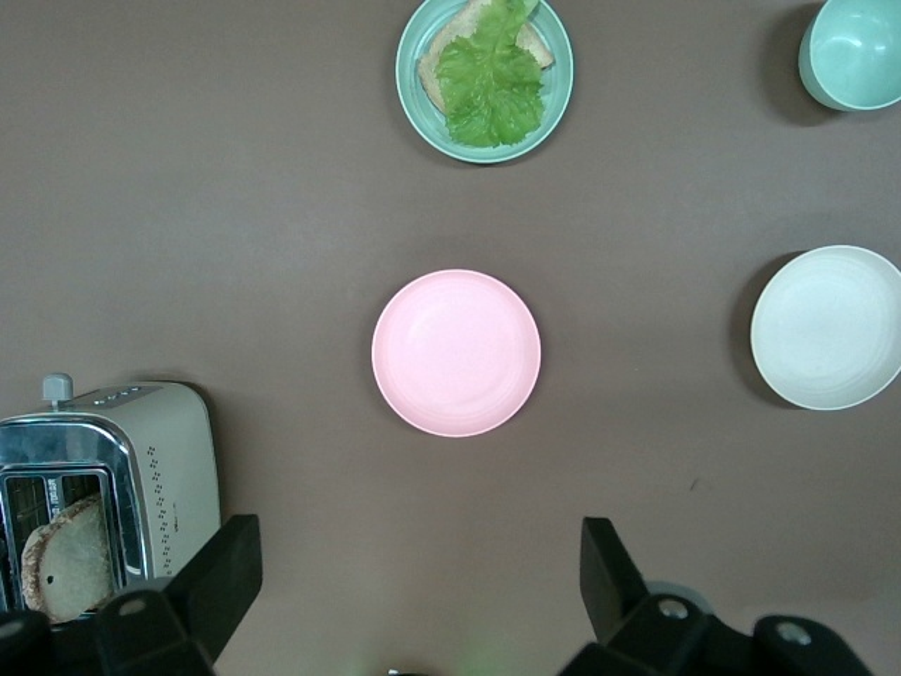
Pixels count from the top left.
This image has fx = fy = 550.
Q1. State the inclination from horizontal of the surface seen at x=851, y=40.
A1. Roughly 13°

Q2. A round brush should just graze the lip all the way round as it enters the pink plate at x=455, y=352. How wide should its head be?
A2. Roughly 7.3 inches

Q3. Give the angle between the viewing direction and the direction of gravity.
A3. Roughly 7°

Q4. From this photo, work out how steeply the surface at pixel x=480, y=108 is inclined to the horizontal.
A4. Roughly 16°

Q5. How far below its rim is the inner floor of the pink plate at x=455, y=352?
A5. Roughly 0.5 inches

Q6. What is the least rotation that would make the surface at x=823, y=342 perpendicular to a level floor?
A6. Roughly 88°

